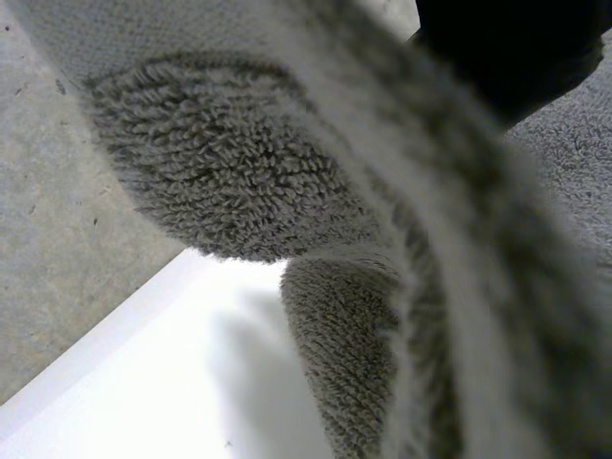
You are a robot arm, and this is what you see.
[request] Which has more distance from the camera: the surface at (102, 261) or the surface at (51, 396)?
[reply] surface at (102, 261)
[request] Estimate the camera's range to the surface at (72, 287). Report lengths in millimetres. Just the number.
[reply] 455
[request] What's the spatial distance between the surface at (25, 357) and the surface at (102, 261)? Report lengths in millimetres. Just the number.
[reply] 135
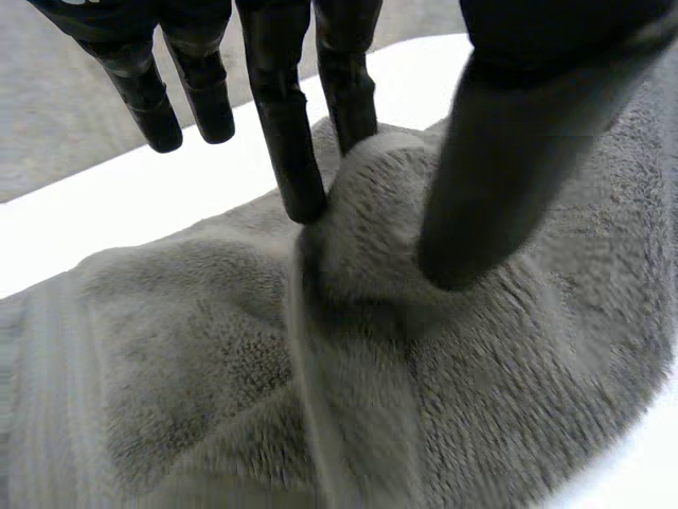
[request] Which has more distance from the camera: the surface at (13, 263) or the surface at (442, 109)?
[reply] surface at (442, 109)
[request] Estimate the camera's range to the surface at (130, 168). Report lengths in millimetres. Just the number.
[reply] 543
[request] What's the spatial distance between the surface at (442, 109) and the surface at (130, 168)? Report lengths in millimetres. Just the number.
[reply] 418
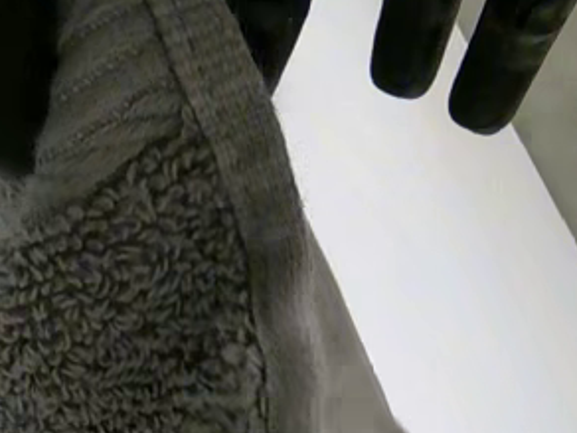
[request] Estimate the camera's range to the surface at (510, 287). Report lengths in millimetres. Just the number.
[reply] 635
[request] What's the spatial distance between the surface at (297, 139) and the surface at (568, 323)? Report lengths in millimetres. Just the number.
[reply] 288
